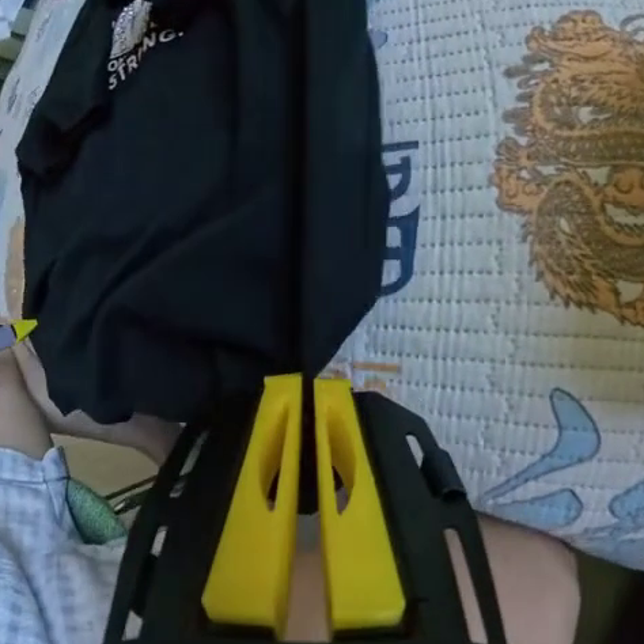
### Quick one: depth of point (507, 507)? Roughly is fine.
I'd say 164 mm.

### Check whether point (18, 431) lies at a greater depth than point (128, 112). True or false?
True

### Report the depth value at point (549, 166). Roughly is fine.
The depth is 155 mm.

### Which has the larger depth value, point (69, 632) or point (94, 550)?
It would be point (94, 550).

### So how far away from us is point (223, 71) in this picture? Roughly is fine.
Looks like 247 mm.

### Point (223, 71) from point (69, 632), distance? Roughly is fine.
Estimated: 453 mm.

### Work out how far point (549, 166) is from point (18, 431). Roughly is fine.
627 mm

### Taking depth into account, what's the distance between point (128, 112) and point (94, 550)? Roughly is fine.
~431 mm

